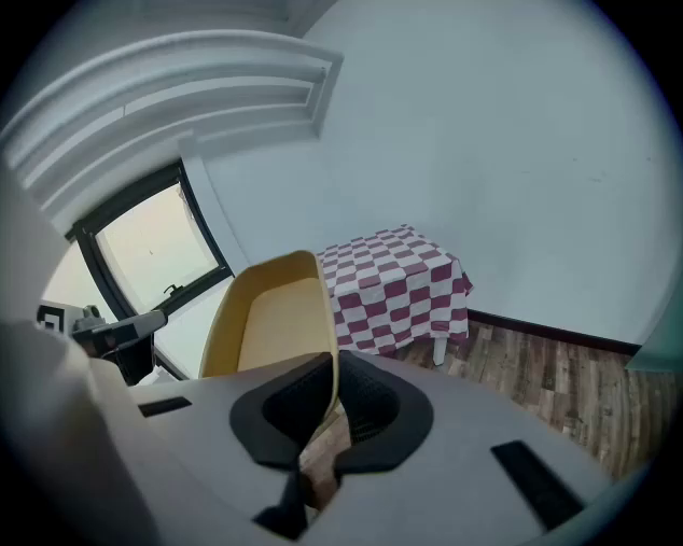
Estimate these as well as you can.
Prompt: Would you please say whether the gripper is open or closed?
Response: Closed on an object's edge

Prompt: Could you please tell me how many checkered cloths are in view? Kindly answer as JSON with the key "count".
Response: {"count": 1}

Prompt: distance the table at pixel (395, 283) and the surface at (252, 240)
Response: Approximately 0.893 m.

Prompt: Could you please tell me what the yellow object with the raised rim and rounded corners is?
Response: It is a shallow yellow tray or container.

